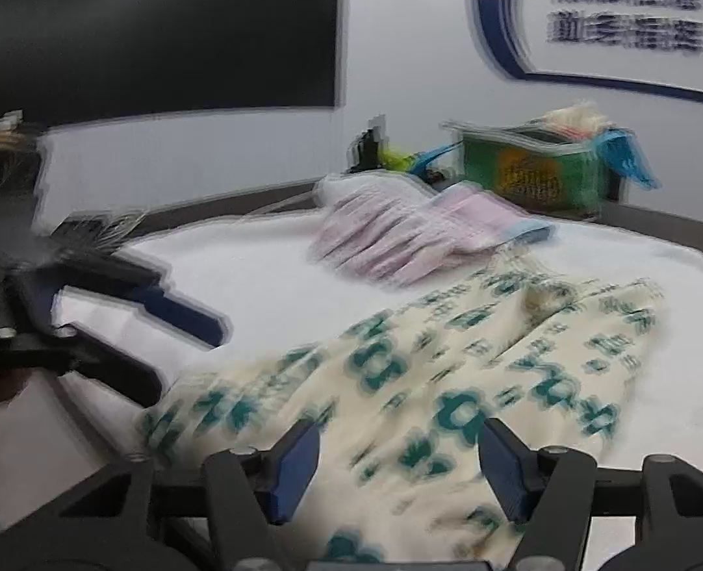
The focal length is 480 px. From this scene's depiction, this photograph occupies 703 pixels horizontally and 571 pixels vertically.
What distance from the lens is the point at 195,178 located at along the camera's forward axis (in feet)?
7.245

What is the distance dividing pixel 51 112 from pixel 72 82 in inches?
5.87

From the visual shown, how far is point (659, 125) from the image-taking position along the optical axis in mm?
2093

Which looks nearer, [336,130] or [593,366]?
[593,366]

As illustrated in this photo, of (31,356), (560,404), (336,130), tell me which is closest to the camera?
(31,356)

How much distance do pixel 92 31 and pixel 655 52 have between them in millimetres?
2696

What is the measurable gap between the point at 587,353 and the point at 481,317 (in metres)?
0.077

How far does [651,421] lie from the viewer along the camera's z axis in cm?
23.6

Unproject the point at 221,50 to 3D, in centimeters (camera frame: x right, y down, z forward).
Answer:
(-64.6, -113.2, 209.6)

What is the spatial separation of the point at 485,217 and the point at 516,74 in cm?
240.8

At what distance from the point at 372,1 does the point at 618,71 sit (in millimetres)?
1550

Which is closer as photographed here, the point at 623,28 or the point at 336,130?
the point at 623,28

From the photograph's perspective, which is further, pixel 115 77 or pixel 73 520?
pixel 115 77

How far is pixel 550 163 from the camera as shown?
0.766 m

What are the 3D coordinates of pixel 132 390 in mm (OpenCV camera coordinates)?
(-94, 43, 189)

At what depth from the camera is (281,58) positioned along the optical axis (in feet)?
7.798

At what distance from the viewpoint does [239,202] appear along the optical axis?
34.88 inches

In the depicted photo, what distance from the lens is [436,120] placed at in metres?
3.005

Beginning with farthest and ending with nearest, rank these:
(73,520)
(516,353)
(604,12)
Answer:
1. (604,12)
2. (516,353)
3. (73,520)

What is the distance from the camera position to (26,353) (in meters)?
0.169

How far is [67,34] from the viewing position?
1533 mm

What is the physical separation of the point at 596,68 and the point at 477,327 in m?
2.613

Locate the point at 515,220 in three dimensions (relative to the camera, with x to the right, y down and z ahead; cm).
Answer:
(21.0, -8.6, 59.9)
